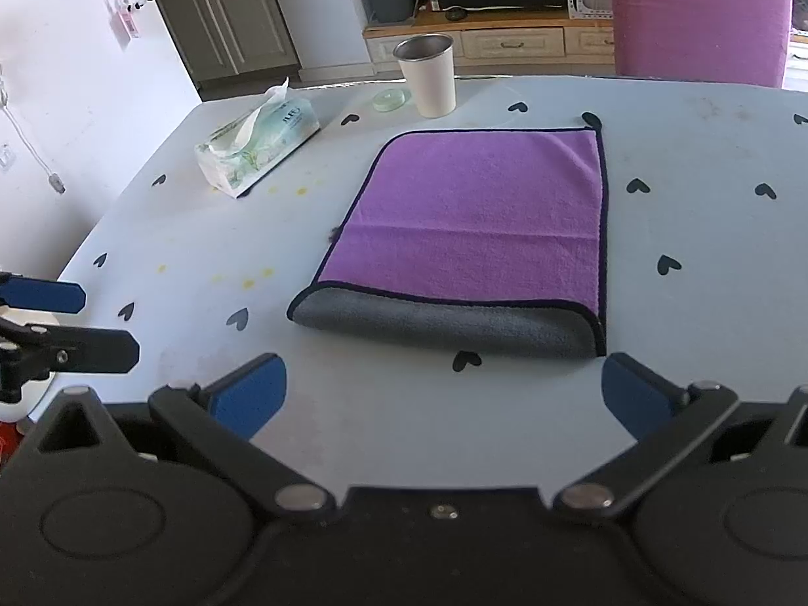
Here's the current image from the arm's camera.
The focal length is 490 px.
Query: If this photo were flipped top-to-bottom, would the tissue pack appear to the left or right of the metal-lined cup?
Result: left
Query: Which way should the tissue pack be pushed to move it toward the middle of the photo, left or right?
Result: right
